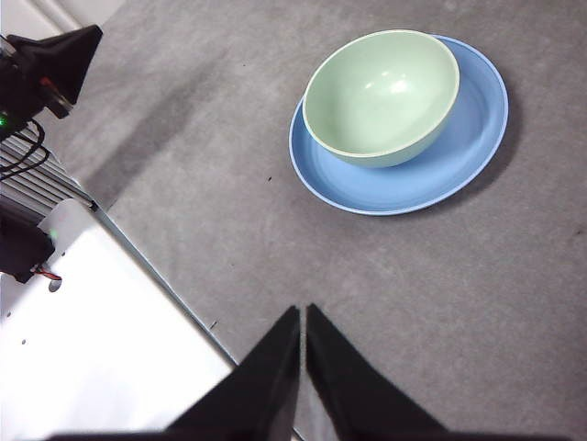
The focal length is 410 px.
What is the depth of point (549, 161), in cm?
34.1
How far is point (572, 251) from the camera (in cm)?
30.7
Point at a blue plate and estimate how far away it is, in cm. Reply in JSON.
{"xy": [410, 186], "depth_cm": 37.5}
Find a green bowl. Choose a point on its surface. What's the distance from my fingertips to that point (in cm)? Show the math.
Where the fingertips would meet: at (304, 318), depth ≈ 12.3 cm
Green bowl: at (380, 98), depth ≈ 42.1 cm
Ahead = object depth - fingertip depth = 42.1 - 12.3 = 29.8 cm
Right of the fingertips ≈ 8.0 cm
Down from the fingertips ≈ -15.2 cm
Total distance = √(ahead² + right² + down²) = √(29.8² + 8.0² + (-15.2)²) = 34.4 cm
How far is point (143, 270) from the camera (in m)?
0.447
